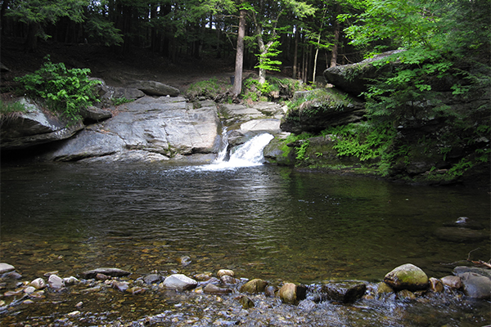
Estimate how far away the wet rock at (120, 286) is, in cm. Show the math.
Edges: (112, 285), (128, 287)
Physical size ≈ 16.9 cm
Size in the image = √((128 - 112)² + (287 - 285)²) = 16 px
Focal length ≈ 300 px
Depth = focal length × physical size / size in the image = 300 × 16.9 / 16 = 316.9 cm
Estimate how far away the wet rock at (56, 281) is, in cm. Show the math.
Edges: (47, 281), (63, 281)
Physical size ≈ 15.8 cm
Size in the image = 63 - 47 = 16 px
Depth = focal length × physical size / size in the image = 300 × 15.8 / 16 = 296.2 cm
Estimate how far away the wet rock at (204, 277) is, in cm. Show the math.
Edges: (194, 277), (212, 273)
Physical size ≈ 19.6 cm
Size in the image = √((212 - 194)² + (277 - 273)²) = 18 px
Depth = focal length × physical size / size in the image = 300 × 19.6 / 18 = 326.7 cm
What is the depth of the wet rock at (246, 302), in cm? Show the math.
Edges: (239, 302), (253, 302)
Physical size ≈ 12.8 cm
Size in the image = 253 - 239 = 14 px
Depth = focal length × physical size / size in the image = 300 × 12.8 / 14 = 274.3 cm
